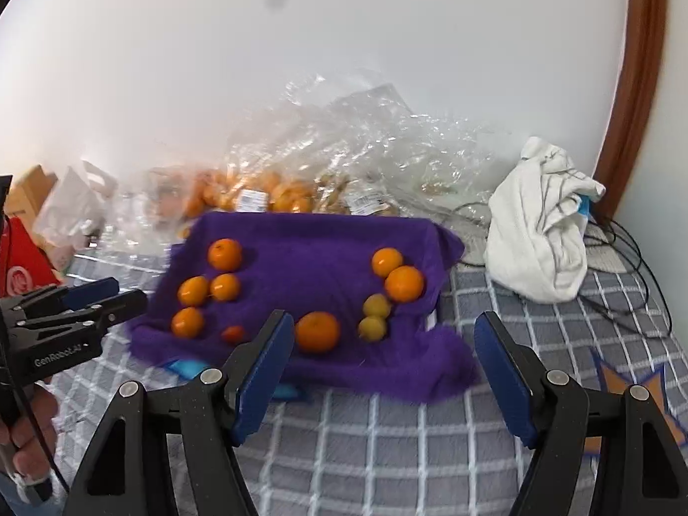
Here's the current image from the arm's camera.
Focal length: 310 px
the depth at the orange star seen at <611, 380>? 23.5 cm.
Give your best guess for how wide the small orange seen at <404, 284> is. 4.2 cm.
How far would I have to move to get from the white cloth seen at <534, 243> to the larger orange seen at <224, 254> in a straight line? 36.0 cm.
